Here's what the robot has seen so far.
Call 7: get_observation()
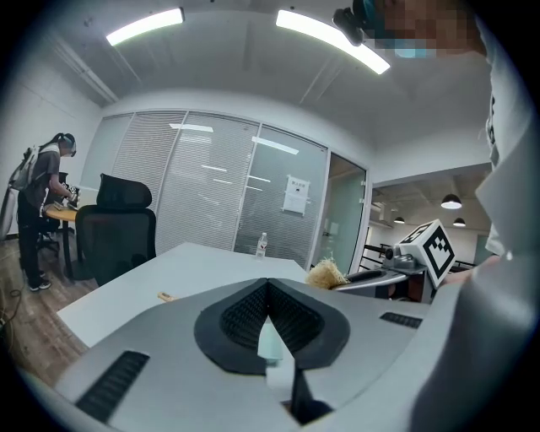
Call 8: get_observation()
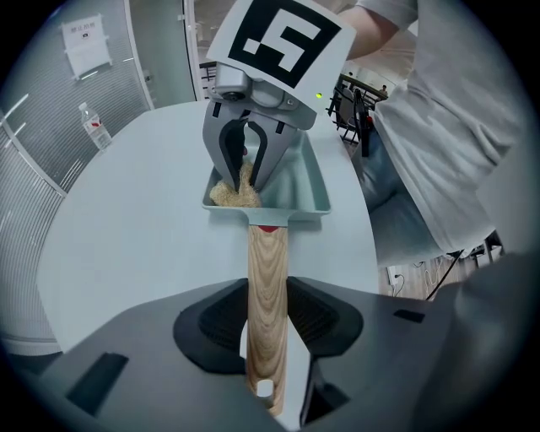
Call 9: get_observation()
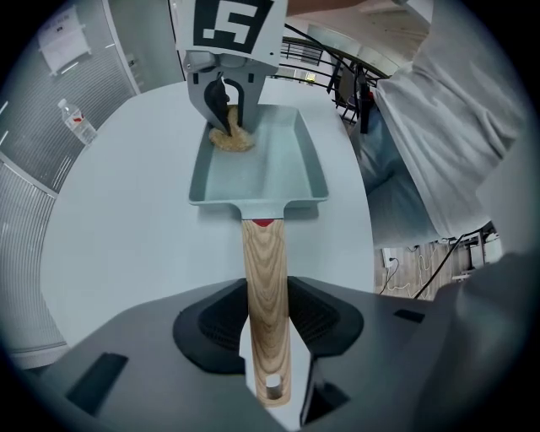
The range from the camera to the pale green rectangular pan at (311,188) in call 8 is twenty centimetres.
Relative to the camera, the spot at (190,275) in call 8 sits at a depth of thirteen centimetres.
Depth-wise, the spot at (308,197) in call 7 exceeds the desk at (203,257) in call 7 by ninety-three centimetres.
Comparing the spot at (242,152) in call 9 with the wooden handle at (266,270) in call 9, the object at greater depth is the spot at (242,152) in call 9.
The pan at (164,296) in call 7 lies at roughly twenty-seven centimetres from the camera.
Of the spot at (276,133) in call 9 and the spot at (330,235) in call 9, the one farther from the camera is the spot at (276,133) in call 9.
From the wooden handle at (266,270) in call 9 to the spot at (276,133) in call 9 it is twenty-two centimetres.
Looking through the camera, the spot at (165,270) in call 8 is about thirteen centimetres away.
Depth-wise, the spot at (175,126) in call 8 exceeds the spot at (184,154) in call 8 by six centimetres.
